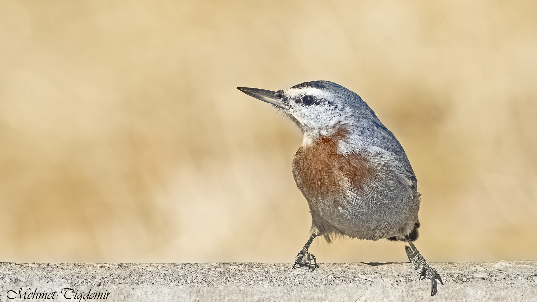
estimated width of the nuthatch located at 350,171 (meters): 0.033
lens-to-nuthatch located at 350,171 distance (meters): 0.185
